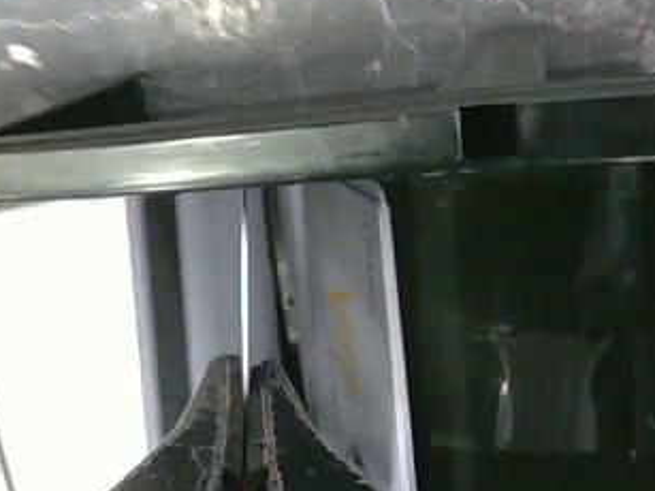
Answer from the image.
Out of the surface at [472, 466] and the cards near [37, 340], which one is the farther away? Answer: Farther: the surface at [472, 466]
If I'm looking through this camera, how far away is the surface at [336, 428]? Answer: Around 19.4 cm.
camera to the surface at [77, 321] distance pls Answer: About 17.0 cm.
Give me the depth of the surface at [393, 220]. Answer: Somewhere near 19.2 cm.
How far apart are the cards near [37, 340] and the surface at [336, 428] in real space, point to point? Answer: It's about 7.0 cm.
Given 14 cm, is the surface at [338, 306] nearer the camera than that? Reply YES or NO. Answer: NO
